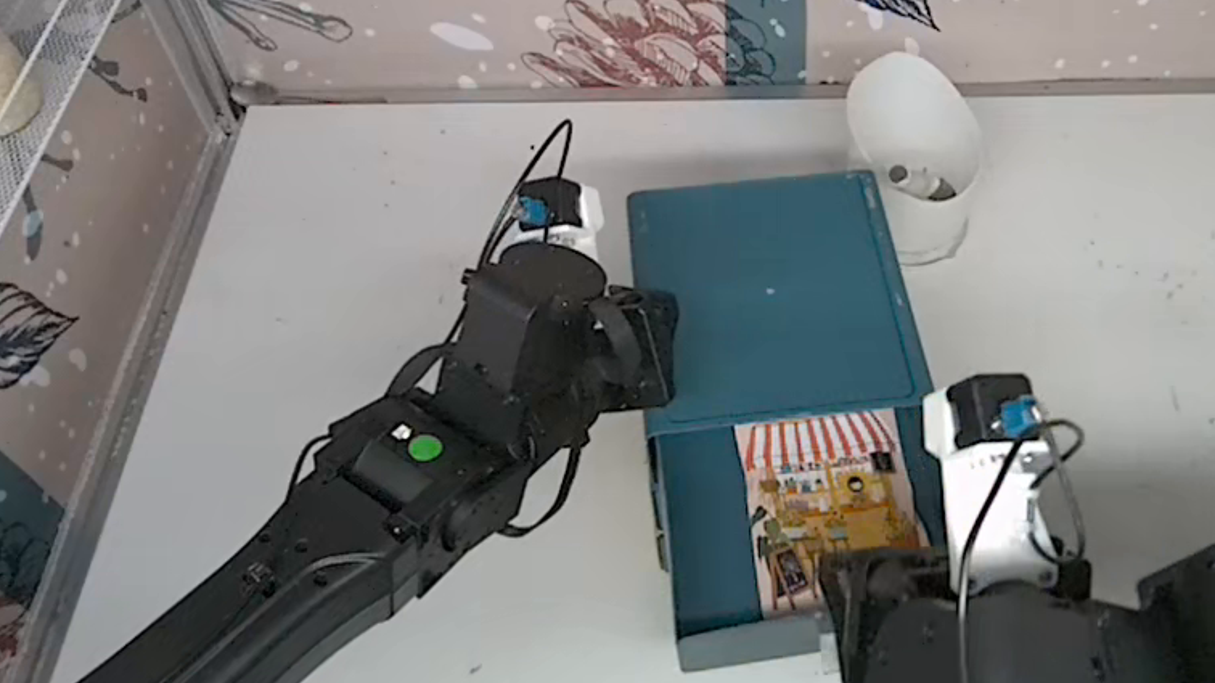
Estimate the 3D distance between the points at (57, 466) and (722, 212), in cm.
61.4
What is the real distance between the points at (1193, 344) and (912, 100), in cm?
34.5
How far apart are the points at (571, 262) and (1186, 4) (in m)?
0.862
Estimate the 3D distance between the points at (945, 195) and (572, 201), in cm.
42.5
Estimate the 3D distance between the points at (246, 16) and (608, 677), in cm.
75.5
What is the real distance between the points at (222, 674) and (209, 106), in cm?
89.7
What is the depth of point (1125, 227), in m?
1.107
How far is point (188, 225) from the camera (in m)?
1.188
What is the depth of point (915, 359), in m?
0.762
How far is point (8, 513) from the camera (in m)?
0.914
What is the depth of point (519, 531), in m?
0.634
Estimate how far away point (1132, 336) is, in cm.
107.5
